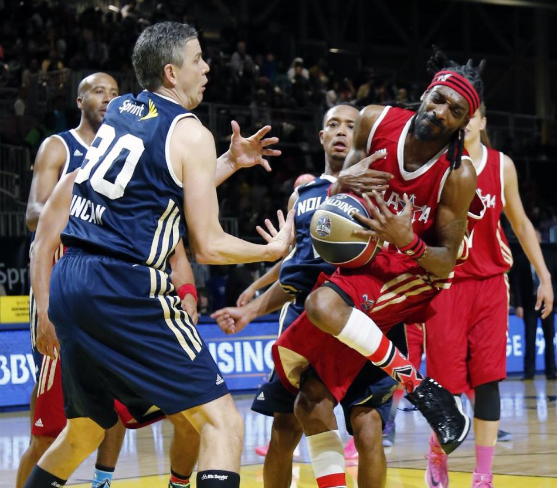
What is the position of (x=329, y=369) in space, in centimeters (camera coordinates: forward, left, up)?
(442, -23, -58)

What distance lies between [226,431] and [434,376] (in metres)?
2.23

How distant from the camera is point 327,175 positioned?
200 inches

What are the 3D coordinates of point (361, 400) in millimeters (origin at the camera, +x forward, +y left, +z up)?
(4587, -398, -750)

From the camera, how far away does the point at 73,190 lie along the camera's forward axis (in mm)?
3794

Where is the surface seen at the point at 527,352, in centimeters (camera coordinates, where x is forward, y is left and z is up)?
(1264, -330, -144)

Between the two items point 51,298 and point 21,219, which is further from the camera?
point 21,219

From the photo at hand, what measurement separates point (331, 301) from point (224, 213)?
1176 centimetres

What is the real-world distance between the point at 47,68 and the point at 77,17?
12.7 ft

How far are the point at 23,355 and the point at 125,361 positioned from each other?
650 cm

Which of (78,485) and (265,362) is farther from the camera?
(265,362)

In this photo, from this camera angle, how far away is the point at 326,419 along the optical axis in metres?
4.36

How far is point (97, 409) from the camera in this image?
12.2ft

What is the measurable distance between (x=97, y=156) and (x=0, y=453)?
13.5 feet

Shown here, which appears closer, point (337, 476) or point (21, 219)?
point (337, 476)

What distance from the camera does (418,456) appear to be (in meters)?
6.89

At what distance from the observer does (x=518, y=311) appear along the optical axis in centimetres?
1188

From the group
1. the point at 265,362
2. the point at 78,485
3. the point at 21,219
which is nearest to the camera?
the point at 78,485

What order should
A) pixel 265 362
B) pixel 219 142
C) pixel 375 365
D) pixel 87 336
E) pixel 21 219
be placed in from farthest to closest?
pixel 219 142 > pixel 21 219 > pixel 265 362 > pixel 375 365 > pixel 87 336

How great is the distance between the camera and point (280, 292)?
491cm

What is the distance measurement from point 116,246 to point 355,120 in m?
1.67

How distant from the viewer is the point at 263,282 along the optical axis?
5203 millimetres

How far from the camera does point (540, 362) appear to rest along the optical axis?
1349 centimetres
